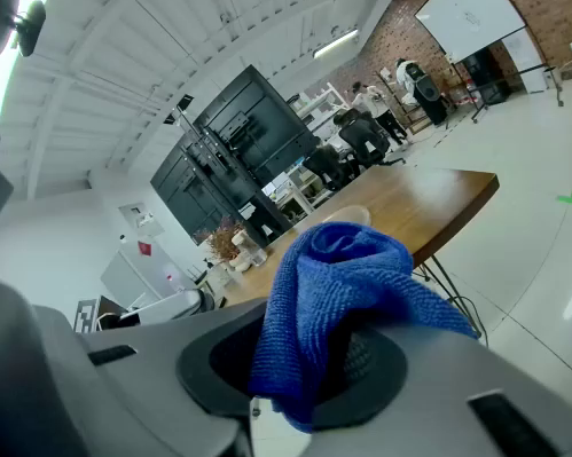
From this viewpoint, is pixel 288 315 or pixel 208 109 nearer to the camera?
pixel 288 315

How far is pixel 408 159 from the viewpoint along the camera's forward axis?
217.7cm

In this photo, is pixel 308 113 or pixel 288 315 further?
pixel 308 113

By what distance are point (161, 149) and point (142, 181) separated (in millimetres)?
651

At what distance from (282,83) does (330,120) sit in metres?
1.382

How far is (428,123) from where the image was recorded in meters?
2.474

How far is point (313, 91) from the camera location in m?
3.196

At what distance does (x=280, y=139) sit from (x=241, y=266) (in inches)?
29.43

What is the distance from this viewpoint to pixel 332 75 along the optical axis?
10.146 feet

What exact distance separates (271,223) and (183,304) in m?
2.137

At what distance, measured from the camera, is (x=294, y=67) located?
2.812 metres

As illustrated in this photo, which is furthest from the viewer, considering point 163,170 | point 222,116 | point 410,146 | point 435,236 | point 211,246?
point 410,146

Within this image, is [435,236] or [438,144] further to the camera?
[438,144]

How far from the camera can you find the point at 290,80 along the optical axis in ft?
10.010

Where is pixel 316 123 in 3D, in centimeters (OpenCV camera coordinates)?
(65.9, -232.4, 336.0)

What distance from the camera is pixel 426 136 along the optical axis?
2.264 meters

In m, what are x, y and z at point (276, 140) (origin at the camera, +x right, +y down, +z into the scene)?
(-0.061, -0.527, 0.957)

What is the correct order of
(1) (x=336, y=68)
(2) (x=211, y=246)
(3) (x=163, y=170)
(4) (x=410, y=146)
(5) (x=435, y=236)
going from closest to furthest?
(5) (x=435, y=236) < (2) (x=211, y=246) < (3) (x=163, y=170) < (4) (x=410, y=146) < (1) (x=336, y=68)

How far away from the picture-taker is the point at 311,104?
3095 mm

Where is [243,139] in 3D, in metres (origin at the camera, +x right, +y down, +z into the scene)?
(-0.272, -0.553, 0.986)

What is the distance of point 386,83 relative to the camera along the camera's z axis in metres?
2.889

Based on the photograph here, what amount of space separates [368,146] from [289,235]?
230.3cm

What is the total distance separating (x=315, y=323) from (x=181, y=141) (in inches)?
54.88
